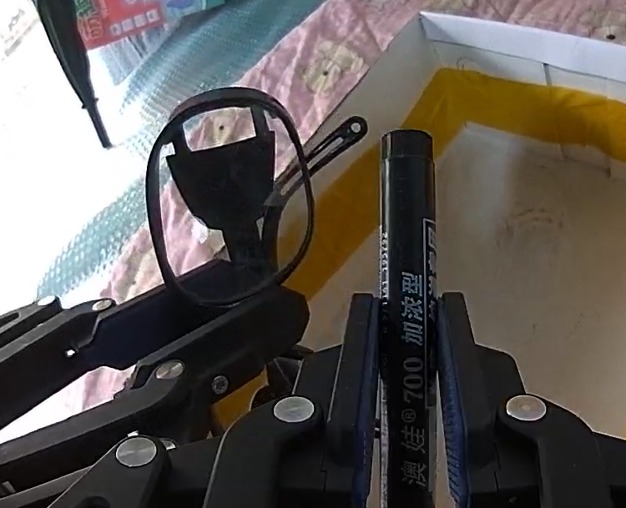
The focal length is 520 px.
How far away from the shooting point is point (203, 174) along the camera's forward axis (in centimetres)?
16.2

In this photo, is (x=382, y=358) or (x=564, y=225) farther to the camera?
(x=564, y=225)

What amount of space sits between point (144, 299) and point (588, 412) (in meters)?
0.243

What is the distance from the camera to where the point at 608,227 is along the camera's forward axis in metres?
0.298

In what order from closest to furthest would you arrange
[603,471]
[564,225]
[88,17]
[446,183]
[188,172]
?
[603,471] < [188,172] < [564,225] < [446,183] < [88,17]

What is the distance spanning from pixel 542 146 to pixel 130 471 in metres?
0.350

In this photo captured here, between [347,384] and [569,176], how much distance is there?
30.5cm

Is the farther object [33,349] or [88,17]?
[88,17]

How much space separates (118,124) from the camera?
0.745m

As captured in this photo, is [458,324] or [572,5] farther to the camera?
[572,5]

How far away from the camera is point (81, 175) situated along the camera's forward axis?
719 millimetres

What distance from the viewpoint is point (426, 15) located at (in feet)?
1.003

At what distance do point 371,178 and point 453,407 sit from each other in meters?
0.268

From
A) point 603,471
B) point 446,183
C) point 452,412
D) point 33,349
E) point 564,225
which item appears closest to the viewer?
point 603,471

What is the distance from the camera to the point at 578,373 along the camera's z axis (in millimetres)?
270

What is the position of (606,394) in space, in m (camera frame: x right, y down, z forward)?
(0.164, 0.087, 0.255)

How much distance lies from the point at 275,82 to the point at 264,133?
37.8cm

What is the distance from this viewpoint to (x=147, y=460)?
7.5cm

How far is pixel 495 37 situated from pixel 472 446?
275 mm

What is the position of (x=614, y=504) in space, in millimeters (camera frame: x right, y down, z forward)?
(44, 41, 63)

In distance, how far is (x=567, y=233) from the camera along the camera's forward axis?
0.314 meters

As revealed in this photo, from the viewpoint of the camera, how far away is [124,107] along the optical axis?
0.768m

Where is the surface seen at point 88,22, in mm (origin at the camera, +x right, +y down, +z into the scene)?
(-413, -385, 783)
